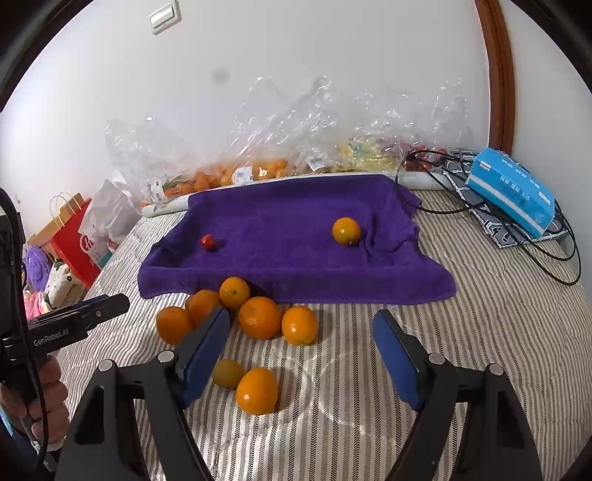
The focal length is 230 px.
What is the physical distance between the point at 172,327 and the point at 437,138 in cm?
53.3

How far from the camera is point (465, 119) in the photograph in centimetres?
38.5

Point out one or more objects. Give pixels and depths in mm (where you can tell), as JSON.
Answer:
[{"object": "blue tissue box", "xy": [513, 191]}, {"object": "small red fruit", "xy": [209, 242], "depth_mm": 307}, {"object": "purple towel", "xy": [296, 237], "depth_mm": 305}]

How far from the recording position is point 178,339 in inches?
7.59

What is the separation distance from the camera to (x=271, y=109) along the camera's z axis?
0.403m

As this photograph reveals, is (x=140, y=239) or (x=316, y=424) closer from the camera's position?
(x=316, y=424)

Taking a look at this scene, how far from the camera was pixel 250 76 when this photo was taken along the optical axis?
38.8cm

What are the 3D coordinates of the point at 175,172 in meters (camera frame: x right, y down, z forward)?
(-0.305, -0.192, 0.471)

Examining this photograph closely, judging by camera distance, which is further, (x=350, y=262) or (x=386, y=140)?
(x=386, y=140)

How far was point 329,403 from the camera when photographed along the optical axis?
15.0 cm

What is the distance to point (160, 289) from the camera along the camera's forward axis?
27.0cm

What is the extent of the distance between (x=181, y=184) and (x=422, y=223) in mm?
512

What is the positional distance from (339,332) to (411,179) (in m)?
0.286

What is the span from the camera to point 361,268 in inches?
7.93

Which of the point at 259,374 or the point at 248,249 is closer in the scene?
the point at 259,374

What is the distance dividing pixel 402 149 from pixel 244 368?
36.4cm

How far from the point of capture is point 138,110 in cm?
42.0

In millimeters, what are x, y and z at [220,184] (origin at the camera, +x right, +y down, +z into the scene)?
(-186, -155, 490)
